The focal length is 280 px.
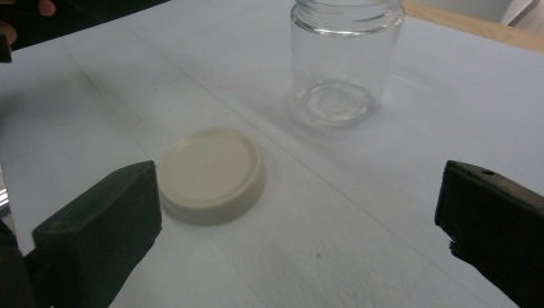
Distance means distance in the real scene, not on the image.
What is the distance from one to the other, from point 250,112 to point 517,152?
232 millimetres

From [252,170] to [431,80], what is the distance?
0.738ft

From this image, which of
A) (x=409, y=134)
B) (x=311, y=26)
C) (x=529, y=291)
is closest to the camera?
(x=529, y=291)

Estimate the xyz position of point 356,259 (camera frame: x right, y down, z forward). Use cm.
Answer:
(5.4, 6.7, 17.7)

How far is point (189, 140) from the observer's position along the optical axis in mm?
234

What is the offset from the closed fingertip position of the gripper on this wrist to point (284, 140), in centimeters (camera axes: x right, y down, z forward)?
(0.3, -2.1, 14.1)

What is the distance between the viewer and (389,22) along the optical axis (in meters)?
0.202

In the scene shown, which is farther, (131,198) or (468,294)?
(468,294)

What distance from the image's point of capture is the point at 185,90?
317mm

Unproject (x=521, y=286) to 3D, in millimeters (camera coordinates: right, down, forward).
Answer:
(59, 31, 65)

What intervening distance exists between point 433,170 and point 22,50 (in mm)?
547

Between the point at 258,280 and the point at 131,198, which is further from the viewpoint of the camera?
the point at 258,280

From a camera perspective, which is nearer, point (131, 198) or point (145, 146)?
point (131, 198)

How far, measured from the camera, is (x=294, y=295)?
166mm

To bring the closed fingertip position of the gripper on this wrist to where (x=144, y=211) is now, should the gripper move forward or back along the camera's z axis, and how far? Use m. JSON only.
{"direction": "back", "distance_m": 0.035}

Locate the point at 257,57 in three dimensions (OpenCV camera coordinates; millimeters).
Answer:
(-17, -125, 355)

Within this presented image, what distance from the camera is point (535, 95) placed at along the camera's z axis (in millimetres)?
267

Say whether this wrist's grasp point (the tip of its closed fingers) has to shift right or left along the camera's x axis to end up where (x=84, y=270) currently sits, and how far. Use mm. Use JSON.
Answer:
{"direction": "left", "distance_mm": 47}

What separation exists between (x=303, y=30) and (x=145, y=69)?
23.4 cm

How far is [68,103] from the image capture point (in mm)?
318

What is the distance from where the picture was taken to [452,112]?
0.261 m

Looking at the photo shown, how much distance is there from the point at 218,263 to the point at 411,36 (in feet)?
1.183

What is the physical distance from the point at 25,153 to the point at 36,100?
91 millimetres

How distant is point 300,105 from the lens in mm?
270

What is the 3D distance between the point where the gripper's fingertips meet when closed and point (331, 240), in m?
0.095

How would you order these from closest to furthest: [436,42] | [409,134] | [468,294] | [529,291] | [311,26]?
[529,291], [468,294], [311,26], [409,134], [436,42]

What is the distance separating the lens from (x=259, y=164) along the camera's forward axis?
0.210 metres
